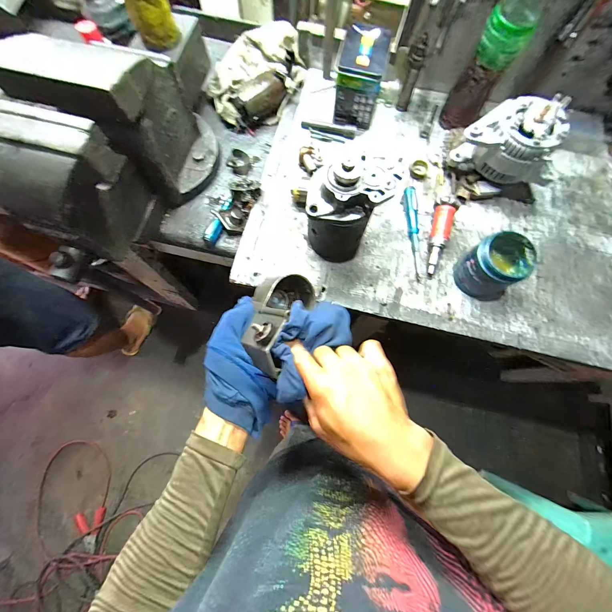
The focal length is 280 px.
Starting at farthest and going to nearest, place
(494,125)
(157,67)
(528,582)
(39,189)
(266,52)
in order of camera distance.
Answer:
1. (266,52)
2. (494,125)
3. (157,67)
4. (39,189)
5. (528,582)

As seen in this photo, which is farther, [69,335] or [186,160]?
[69,335]

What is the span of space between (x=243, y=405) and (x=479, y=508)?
236 millimetres

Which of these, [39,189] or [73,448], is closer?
[39,189]

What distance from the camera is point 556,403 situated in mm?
1495

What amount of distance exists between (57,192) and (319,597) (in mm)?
511

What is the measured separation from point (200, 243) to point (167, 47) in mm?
369

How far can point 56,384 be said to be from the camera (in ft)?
4.666

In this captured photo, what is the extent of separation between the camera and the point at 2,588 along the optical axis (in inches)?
45.12

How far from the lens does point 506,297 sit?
1.827ft

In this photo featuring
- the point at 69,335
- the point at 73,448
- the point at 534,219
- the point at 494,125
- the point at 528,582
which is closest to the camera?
the point at 528,582

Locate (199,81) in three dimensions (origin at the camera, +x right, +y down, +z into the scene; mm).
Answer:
(-237, -500, 626)

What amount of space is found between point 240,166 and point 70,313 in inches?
30.56

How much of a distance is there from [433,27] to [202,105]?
1.772ft

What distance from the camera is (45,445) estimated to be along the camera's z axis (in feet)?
4.449

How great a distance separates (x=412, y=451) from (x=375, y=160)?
0.560m

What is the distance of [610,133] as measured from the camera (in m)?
0.629

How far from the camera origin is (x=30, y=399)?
1384 millimetres

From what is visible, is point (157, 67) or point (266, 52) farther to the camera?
point (266, 52)

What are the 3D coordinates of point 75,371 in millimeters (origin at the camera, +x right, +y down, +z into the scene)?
(-1187, 339, 1443)

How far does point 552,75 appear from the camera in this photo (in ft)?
2.008

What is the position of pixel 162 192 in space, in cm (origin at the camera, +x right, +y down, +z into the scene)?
(-29.5, -23.2, 57.6)

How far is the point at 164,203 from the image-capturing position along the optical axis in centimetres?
59.4
